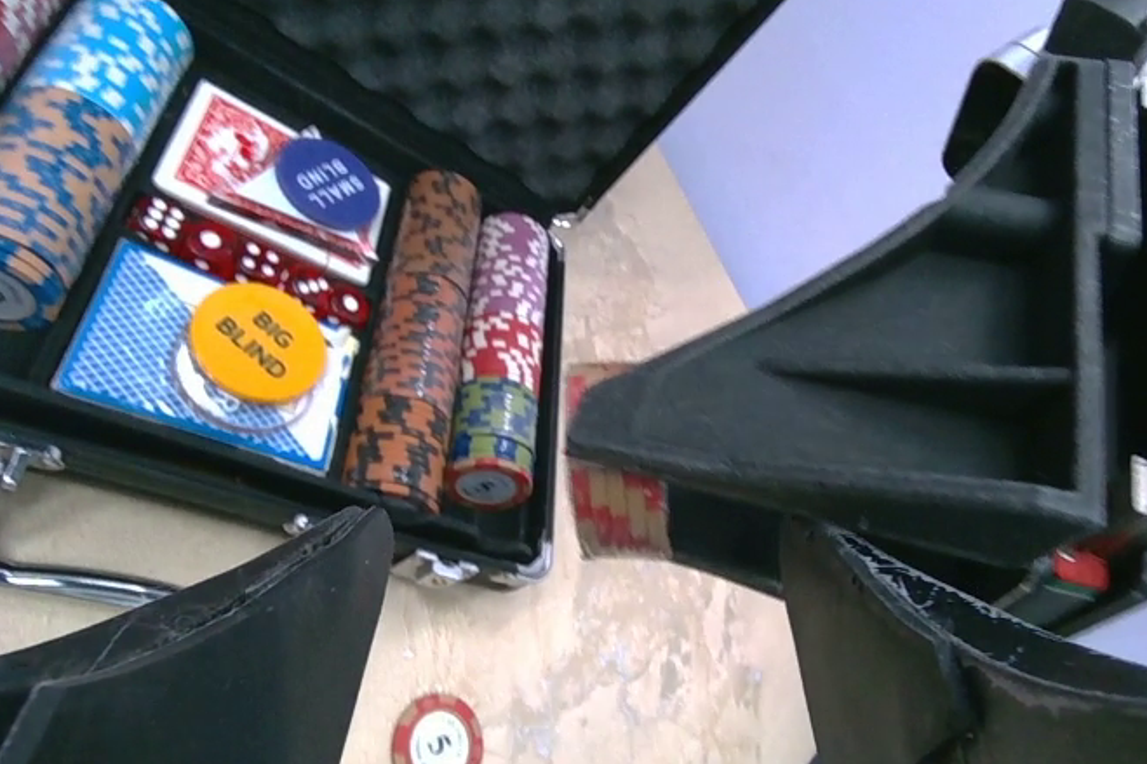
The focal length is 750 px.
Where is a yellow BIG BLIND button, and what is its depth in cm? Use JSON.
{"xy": [258, 343], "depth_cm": 27.6}
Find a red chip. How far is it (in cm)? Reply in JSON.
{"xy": [437, 730], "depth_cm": 29.9}
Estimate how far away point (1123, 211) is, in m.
0.127
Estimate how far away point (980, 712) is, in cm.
6.8
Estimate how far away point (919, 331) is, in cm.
13.3
